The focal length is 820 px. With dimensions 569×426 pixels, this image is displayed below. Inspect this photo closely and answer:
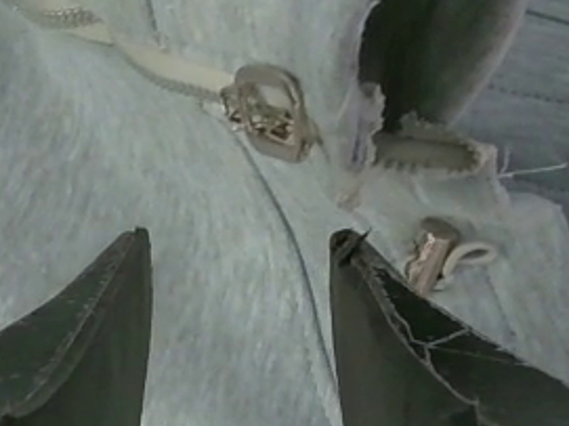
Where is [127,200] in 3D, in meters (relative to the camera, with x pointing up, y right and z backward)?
(0.004, -0.045, -0.235)

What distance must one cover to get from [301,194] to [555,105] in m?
0.069

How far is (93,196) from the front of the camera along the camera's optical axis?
239 mm

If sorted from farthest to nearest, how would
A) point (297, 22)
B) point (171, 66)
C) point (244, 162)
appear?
point (244, 162) > point (171, 66) > point (297, 22)

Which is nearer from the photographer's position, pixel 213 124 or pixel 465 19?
pixel 465 19

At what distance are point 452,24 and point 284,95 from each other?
0.033m

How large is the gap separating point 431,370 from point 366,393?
0.019m

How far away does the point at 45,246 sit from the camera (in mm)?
240

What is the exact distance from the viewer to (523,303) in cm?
20.4

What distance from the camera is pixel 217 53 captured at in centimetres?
15.3

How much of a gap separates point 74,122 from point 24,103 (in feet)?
0.067

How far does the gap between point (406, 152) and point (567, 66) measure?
0.083 metres

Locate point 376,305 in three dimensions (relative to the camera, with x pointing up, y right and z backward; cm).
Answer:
(-1.2, 1.2, -10.7)

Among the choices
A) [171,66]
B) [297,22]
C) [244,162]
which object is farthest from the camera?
[244,162]

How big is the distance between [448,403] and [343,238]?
0.221 ft

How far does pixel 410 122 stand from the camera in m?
0.154

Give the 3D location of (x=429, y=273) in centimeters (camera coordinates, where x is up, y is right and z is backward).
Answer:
(-1.4, 3.4, -19.9)

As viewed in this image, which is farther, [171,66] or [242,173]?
[242,173]

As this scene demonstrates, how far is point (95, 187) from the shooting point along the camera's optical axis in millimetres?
239

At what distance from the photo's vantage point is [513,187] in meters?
0.206

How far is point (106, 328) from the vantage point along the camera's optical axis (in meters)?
0.100

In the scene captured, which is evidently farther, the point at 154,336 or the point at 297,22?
the point at 154,336

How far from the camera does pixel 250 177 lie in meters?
0.218
